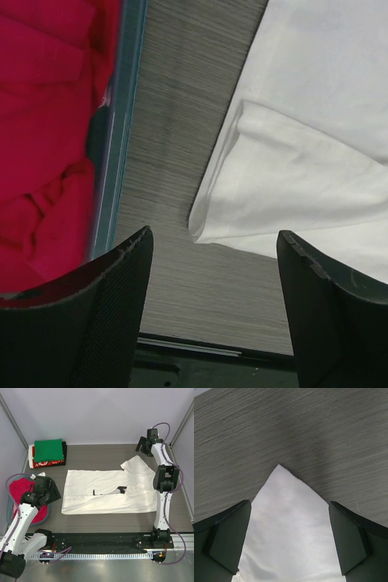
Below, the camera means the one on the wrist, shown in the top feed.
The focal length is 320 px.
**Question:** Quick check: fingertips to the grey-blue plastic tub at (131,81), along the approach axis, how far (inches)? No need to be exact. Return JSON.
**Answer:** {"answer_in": 3}

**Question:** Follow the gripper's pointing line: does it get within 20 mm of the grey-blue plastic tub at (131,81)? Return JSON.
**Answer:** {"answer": false}

